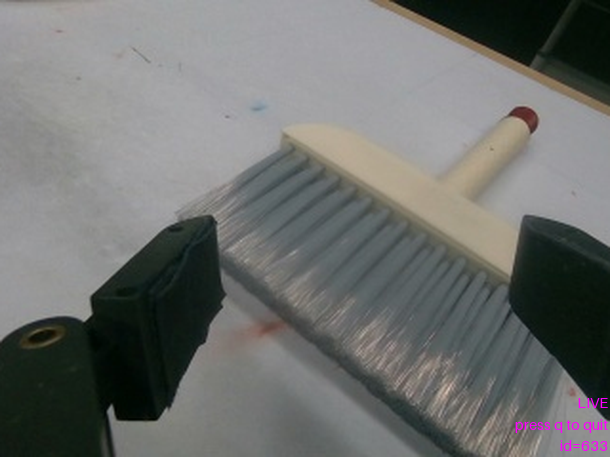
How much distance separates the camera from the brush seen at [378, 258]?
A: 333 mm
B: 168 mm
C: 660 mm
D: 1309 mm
B: 168 mm

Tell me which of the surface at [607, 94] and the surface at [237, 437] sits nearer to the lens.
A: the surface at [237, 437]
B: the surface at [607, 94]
A: the surface at [237, 437]

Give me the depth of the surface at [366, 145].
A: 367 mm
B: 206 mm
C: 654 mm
B: 206 mm

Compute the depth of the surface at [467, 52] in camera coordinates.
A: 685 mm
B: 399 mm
B: 399 mm

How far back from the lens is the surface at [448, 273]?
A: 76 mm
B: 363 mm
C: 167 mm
C: 167 mm

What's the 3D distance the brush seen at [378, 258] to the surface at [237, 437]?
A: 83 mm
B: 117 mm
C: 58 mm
A: 83 mm

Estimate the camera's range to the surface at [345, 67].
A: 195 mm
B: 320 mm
B: 320 mm

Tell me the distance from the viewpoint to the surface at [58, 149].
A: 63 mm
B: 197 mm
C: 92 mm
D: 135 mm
B: 197 mm

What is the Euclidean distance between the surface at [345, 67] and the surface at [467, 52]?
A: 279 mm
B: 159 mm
B: 159 mm

